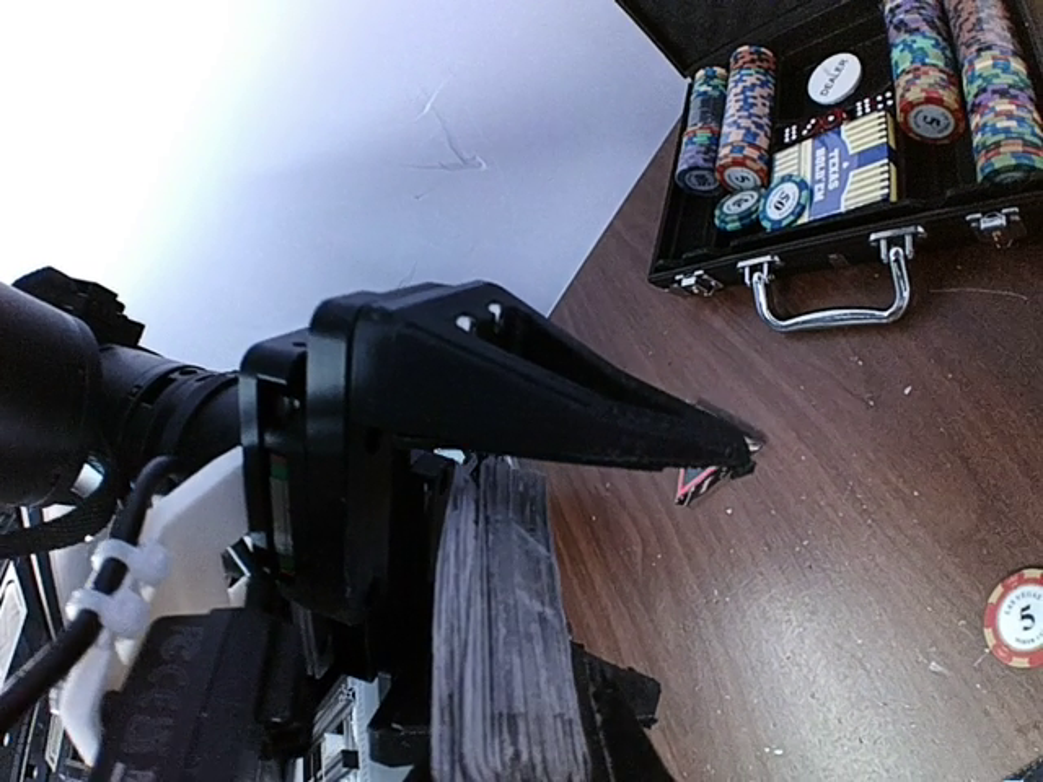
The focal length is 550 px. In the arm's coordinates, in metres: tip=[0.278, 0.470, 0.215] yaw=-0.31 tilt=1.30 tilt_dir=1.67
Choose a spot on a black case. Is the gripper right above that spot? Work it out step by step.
Black case: at (942, 210)
Where the gripper would land: (538, 682)
Error right in the picture ≈ 0.107 m
Error up in the picture ≈ 0.173 m
Picture right, in the arm's axes = (cos(yaw), sin(yaw)) = (cos(-0.31), sin(-0.31)) = (0.952, -0.305)
Picture up, in the arm's axes = (-sin(yaw), cos(yaw)) = (0.305, 0.952)
Move = error right · picture right + error up · picture up = 0.107 · (0.952, -0.305) + 0.173 · (0.305, 0.952) = (0.155, 0.132) m
Goal = tip + move = (0.278, 0.470) + (0.155, 0.132) = (0.433, 0.602) m
Distance to move = √(0.155² + 0.132²) = 0.204 m
Lined up (within 0.02 m)? 0.204 ≥ 0.02, so no
